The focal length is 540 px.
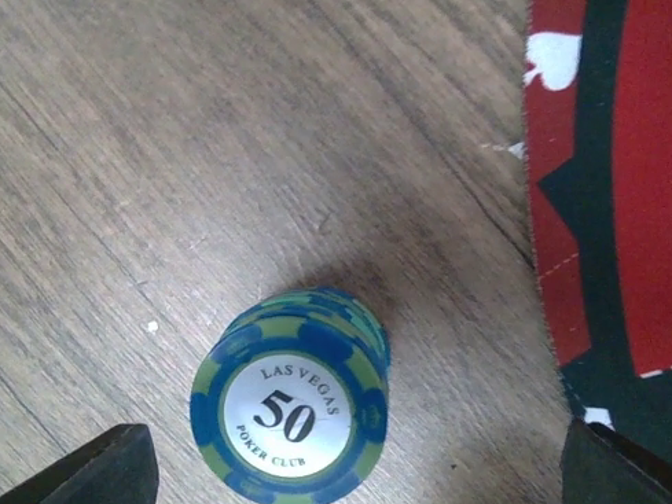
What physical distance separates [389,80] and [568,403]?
9.4cm

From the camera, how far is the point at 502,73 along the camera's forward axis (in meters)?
0.13

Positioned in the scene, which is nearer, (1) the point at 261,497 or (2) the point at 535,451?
(1) the point at 261,497

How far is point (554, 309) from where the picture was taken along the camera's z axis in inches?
5.26

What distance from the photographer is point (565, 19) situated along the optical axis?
12.5 centimetres

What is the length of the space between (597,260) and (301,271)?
0.07 meters

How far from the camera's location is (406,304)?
0.463 ft

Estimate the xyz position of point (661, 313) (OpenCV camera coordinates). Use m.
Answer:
(0.081, 0.015, 0.130)

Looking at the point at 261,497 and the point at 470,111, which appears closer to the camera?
the point at 261,497

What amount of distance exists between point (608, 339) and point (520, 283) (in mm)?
26

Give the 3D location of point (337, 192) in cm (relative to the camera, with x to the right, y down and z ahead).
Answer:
(0.0, -1.5, 14.0)

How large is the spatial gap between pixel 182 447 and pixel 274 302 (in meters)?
0.07

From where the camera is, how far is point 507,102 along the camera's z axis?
132 millimetres

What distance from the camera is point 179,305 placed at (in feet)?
0.49

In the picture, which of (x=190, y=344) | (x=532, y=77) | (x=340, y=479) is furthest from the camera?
(x=190, y=344)

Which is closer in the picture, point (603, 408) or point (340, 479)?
point (340, 479)

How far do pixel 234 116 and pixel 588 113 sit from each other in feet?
0.29

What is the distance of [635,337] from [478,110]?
0.07 meters

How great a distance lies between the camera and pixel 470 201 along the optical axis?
0.14 metres

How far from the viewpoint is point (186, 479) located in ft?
0.51

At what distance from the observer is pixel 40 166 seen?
149mm

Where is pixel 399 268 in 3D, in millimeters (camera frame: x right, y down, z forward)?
(17, 4, 140)

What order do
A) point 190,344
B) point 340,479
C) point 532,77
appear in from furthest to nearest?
1. point 190,344
2. point 532,77
3. point 340,479
